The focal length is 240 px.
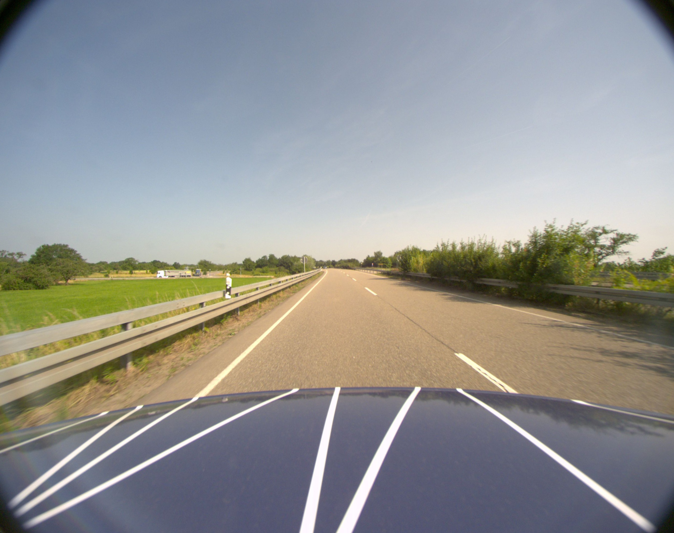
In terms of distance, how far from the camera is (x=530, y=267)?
28.0ft

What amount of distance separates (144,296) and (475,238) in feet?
190

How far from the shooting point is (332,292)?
14423 millimetres

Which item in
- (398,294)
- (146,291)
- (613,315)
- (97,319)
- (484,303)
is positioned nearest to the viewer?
(613,315)

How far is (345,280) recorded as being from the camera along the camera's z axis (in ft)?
81.2

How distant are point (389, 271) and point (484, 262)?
20151mm

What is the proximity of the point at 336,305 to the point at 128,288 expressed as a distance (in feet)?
264

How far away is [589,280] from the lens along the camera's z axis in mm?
7343

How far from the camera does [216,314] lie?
5563 millimetres

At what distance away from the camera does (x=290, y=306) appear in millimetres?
9912

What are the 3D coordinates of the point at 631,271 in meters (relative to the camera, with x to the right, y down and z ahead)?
(25.38, 0.16, 20.47)

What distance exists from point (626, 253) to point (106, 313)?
3456 inches

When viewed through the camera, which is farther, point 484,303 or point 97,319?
point 97,319

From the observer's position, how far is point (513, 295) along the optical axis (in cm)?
981

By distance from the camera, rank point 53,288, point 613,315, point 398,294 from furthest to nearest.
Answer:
point 53,288, point 398,294, point 613,315

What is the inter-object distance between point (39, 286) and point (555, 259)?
353 feet

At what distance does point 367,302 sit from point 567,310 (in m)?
6.74

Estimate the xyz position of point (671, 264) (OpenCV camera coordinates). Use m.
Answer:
(26.55, -0.40, 18.88)

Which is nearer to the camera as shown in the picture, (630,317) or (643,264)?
(630,317)

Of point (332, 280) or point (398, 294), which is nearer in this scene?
point (398, 294)

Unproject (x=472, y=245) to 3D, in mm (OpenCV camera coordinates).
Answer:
(8091, -1441, 14286)

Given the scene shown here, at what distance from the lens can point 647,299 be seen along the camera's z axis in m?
5.50

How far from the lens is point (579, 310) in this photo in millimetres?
7291
